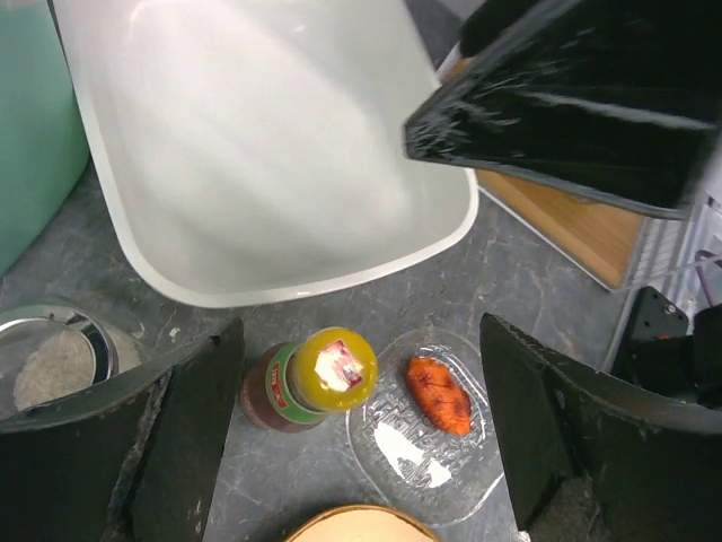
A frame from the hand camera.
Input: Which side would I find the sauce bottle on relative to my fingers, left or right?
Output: left
